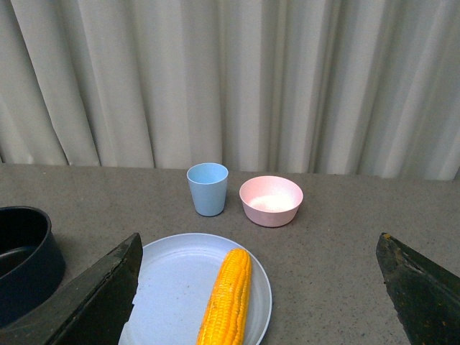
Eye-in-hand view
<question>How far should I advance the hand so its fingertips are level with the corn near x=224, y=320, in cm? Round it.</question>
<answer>12 centimetres</answer>
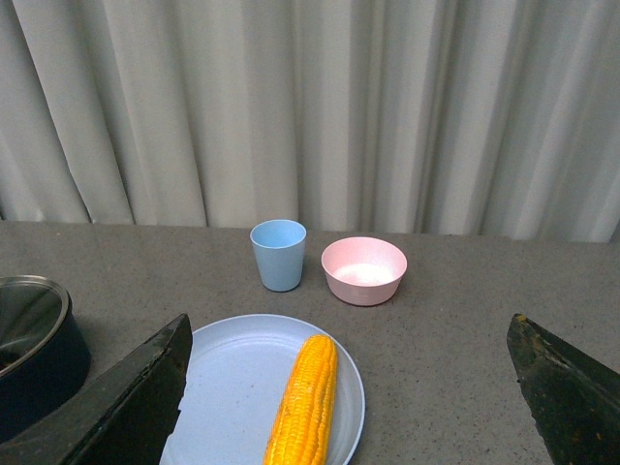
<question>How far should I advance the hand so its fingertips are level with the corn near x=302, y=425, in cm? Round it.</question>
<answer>12 centimetres</answer>
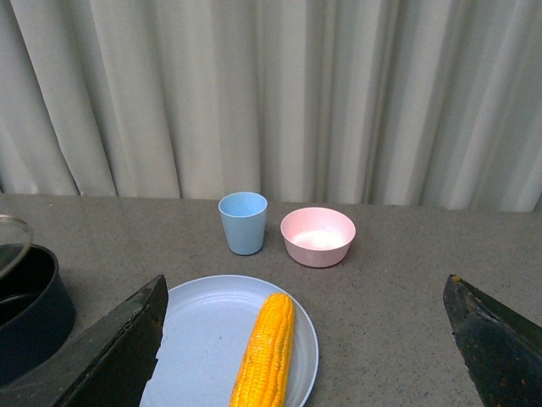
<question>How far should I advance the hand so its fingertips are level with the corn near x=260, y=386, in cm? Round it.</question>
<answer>11 centimetres</answer>
